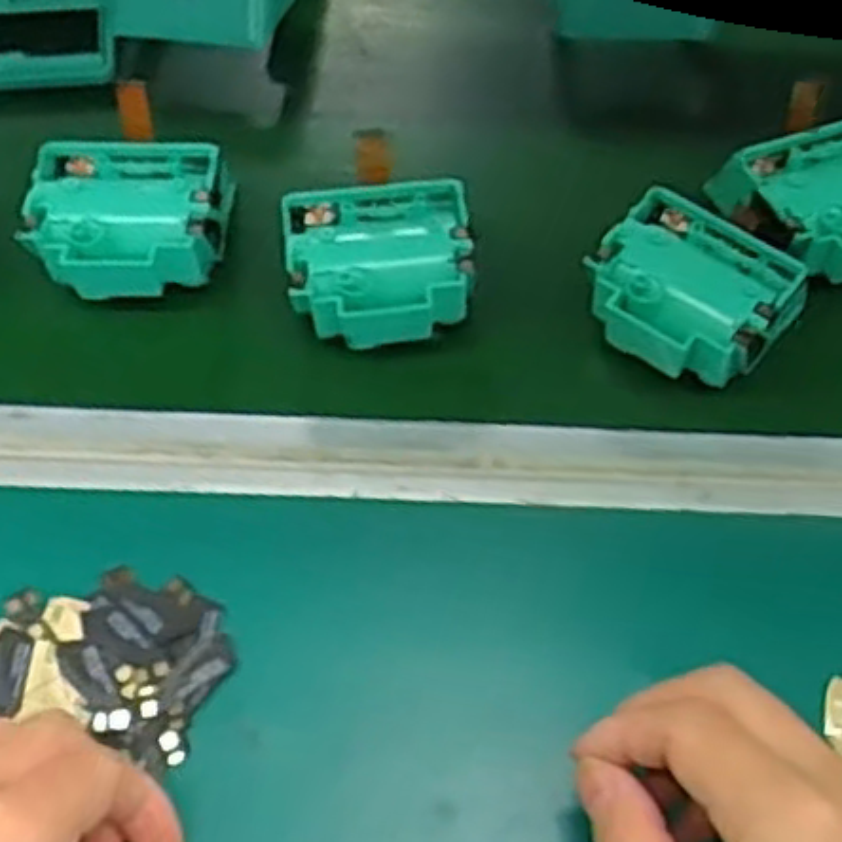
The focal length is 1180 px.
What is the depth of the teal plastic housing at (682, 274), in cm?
47.9
